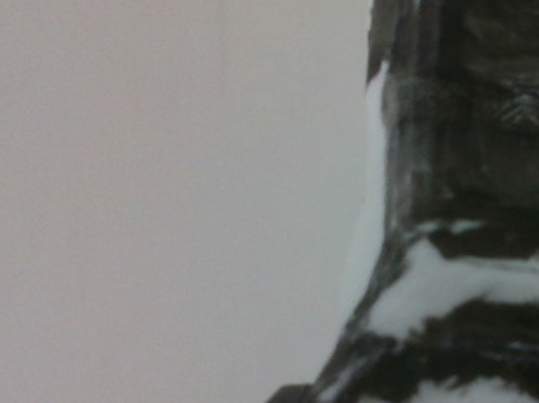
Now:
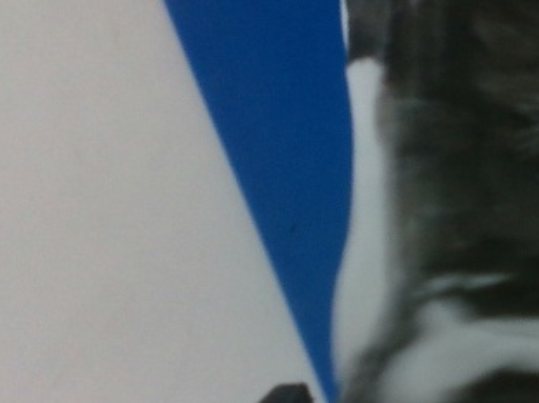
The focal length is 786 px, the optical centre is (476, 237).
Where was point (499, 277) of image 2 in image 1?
moved
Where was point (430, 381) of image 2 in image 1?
moved
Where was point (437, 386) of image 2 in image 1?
moved
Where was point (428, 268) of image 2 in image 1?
moved
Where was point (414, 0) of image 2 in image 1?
moved
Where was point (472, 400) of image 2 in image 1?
moved
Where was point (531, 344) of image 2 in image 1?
moved
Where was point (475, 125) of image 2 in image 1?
moved
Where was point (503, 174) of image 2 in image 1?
moved
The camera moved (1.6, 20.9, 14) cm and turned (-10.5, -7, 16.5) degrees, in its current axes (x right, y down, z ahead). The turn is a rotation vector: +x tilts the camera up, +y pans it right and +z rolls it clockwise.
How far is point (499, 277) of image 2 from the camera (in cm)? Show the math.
Match in image 1: it moved, so can't triangulate
Depth by eye ≈ 9.0 cm
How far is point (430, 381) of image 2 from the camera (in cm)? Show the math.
Match in image 1: it moved, so can't triangulate
Depth by eye ≈ 8.8 cm
